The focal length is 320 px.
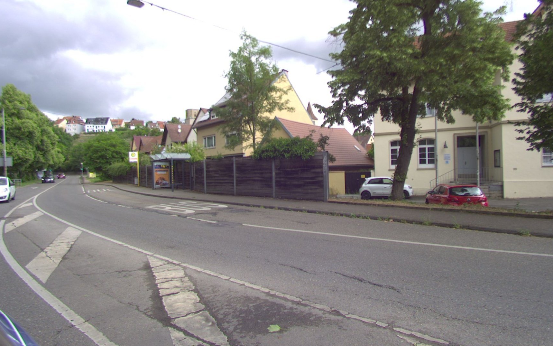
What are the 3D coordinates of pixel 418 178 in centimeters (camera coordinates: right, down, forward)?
(1049, 39, 2393)

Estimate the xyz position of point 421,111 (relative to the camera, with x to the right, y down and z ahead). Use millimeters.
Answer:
(6566, -2709, 14704)

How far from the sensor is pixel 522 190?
19.6 metres

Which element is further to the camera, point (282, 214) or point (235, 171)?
point (235, 171)

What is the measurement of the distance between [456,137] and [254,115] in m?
14.9

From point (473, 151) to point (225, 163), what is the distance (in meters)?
17.9

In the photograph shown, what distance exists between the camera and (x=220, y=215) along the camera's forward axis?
11733 mm

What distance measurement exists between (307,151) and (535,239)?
8.43 meters

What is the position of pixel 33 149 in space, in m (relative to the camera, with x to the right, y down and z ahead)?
(-40.17, -3.75, 52.20)

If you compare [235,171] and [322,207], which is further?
[235,171]

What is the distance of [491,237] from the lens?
702 centimetres

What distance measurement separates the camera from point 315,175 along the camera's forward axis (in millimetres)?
13653

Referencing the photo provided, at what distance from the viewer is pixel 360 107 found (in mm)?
15699

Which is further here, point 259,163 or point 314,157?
point 259,163

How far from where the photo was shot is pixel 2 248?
666 cm

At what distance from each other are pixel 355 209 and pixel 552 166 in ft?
51.6

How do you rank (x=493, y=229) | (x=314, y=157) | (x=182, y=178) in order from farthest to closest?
(x=182, y=178) > (x=314, y=157) > (x=493, y=229)

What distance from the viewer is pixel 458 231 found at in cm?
763

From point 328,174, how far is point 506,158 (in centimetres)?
1356

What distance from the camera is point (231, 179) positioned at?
1775cm

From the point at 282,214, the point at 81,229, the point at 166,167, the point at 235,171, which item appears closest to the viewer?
the point at 81,229

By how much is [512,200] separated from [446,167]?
4861 millimetres

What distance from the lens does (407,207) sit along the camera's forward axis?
11.0m
